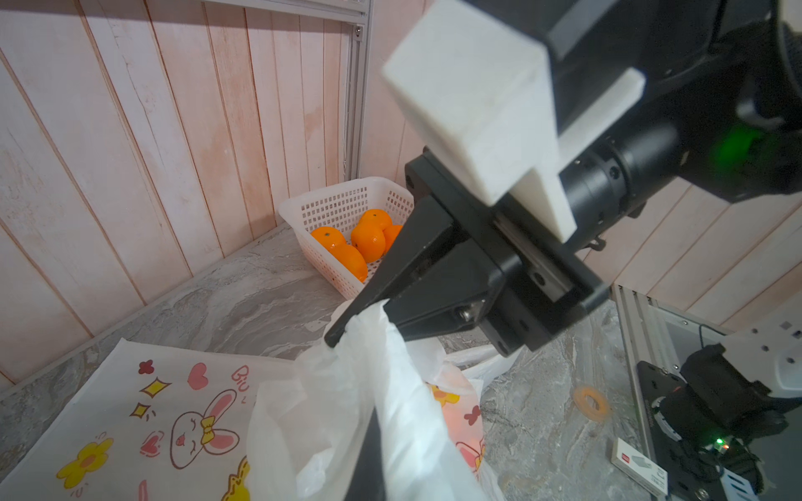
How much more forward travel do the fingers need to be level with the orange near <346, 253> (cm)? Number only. 35.4
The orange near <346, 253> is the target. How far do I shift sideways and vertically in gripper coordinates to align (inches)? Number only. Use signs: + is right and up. (-3.1, -4.6)
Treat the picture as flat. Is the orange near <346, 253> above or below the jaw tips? above
